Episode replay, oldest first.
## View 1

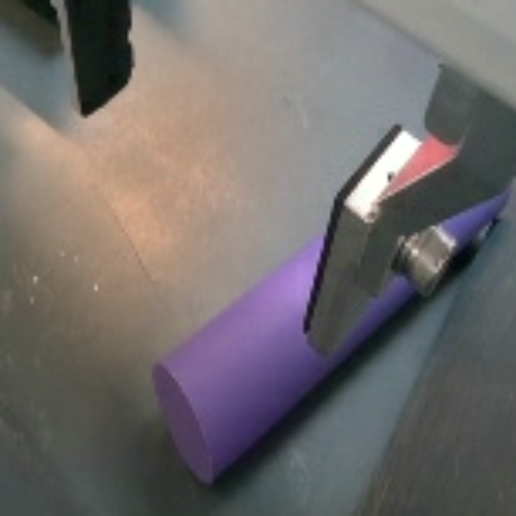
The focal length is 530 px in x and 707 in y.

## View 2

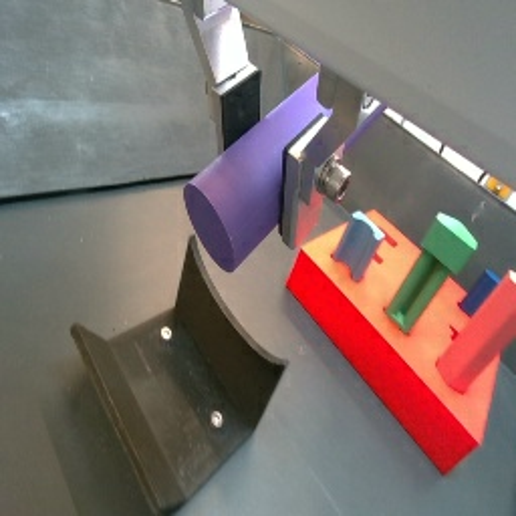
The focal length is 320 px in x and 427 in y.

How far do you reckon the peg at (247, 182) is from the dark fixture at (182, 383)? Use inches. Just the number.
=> 7.4
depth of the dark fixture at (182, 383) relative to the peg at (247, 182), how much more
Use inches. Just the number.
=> 5.8
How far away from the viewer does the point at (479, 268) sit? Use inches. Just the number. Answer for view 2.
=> 19.9
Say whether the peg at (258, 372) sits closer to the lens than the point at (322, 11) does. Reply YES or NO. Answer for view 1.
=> YES
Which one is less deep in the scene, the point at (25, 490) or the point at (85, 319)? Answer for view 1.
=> point at (25, 490)
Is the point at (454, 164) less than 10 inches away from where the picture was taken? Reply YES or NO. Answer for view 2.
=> NO
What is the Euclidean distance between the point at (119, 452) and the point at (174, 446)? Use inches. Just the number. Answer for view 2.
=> 1.5
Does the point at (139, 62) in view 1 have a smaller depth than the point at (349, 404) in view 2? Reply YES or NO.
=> YES
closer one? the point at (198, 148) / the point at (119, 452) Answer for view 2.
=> point at (119, 452)
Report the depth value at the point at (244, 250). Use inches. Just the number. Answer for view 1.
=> 8.6
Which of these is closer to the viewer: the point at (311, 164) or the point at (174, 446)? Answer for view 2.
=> point at (311, 164)
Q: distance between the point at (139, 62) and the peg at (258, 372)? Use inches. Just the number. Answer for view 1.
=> 6.3
